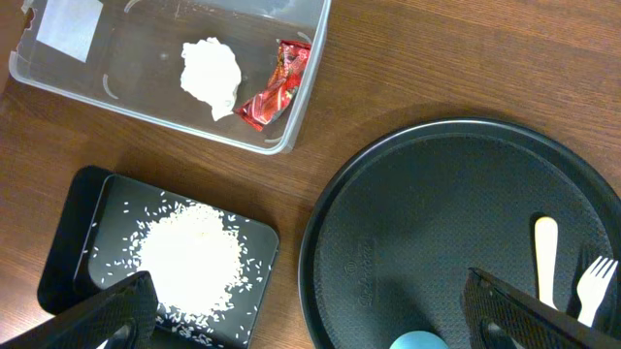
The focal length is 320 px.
(1) Which is nearer to us in this shot, the spot at (129, 313) or the spot at (210, 170)?
1. the spot at (210, 170)
2. the spot at (129, 313)
Solution: 2
(2) What is the depth value of the spot at (290, 196)?
1. 39.5cm
2. 19.5cm
3. 162.9cm
4. 80.2cm
Solution: 1
(3) From where this photo was taken, how far away is the spot at (518, 25)?
1. 231.7cm
2. 69.1cm
3. 126.5cm
4. 37.7cm
Solution: 4
(4) Checking: how far is the spot at (315, 175) from my camera right now?
1. 12.6cm
2. 22.3cm
3. 39.3cm
Solution: 3
(5) Where along the depth axis is the spot at (144, 15), counting from the camera?
1. 43.5cm
2. 79.2cm
Solution: 1
(6) Can you tell how far the spot at (303, 179) is from the camera?
1. 23.3cm
2. 113.8cm
3. 39.5cm
4. 67.0cm
Solution: 3
